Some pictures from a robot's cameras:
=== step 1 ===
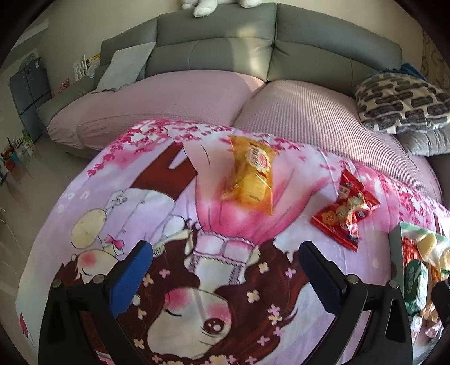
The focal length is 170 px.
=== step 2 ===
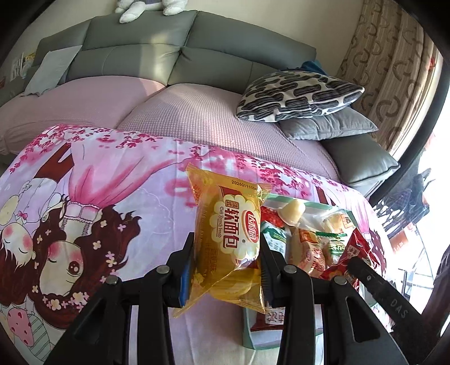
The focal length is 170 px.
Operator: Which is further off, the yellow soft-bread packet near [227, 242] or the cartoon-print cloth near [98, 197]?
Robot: The cartoon-print cloth
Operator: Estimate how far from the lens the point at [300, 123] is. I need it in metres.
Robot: 0.489 meters
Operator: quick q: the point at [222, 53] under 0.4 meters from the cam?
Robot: Nope
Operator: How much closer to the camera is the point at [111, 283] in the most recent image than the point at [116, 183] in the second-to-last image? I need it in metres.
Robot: 0.163 meters
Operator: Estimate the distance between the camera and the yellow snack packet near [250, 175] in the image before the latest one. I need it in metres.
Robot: 0.181 meters
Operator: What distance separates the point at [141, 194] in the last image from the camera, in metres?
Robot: 0.244 meters
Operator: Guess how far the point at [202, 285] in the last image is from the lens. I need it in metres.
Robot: 0.087 meters
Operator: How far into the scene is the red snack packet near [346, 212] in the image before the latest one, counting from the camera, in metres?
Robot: 0.161 meters
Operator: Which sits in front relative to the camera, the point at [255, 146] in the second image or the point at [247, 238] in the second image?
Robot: The point at [247, 238] in the second image
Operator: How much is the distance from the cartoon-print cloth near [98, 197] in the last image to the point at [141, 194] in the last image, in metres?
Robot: 0.072 meters
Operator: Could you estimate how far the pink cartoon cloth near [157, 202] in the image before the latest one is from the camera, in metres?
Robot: 0.200 meters
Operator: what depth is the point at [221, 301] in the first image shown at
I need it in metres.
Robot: 0.142 meters
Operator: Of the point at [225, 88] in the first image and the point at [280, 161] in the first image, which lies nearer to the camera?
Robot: The point at [280, 161] in the first image
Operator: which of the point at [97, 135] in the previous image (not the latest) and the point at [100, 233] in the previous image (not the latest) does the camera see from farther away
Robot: The point at [97, 135] in the previous image (not the latest)
